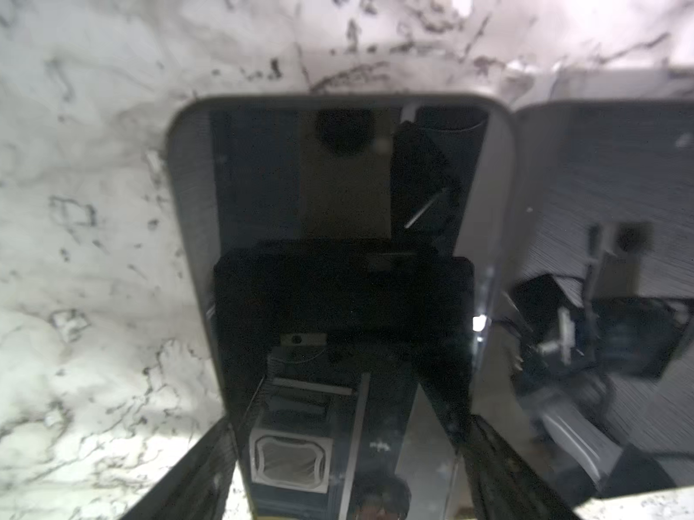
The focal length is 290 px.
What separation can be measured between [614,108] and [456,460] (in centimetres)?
10.0

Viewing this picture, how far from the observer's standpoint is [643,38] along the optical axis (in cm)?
6.6

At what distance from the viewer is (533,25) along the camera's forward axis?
2.47 inches

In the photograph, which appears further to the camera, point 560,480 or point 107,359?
point 560,480

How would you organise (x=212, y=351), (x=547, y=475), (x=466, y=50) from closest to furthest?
1. (x=466, y=50)
2. (x=212, y=351)
3. (x=547, y=475)

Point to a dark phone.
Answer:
[337, 216]

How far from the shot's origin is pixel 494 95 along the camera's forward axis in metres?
0.067

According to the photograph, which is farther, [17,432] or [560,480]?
[560,480]

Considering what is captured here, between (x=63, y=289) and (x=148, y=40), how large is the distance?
0.058 meters

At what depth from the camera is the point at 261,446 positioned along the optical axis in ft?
0.293

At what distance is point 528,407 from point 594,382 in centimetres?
2.3

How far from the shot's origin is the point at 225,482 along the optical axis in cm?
8.5

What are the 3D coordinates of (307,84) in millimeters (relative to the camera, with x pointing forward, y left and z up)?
(60, 8, 34)

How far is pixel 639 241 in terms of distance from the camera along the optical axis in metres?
0.078

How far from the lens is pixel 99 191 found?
62mm

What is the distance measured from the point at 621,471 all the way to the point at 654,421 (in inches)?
1.16

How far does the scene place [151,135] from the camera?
2.35 inches

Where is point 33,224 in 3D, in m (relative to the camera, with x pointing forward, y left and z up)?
(0.064, 0.069, 0.007)
